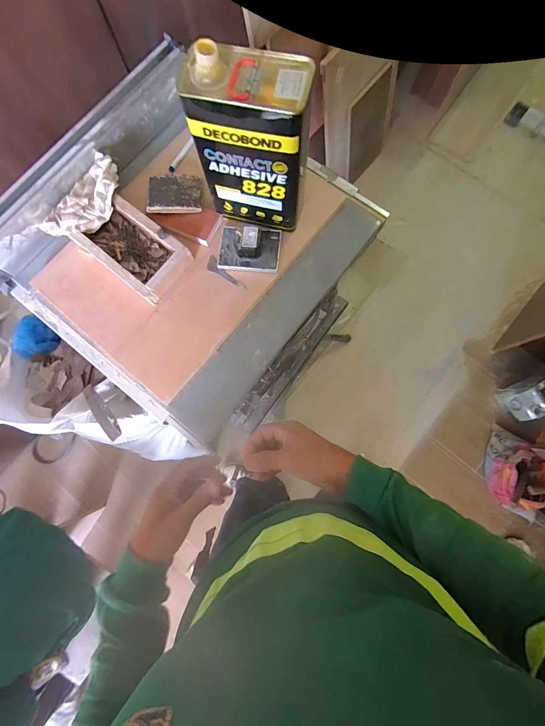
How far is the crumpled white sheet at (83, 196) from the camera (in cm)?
61.7
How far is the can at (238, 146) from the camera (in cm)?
51.3
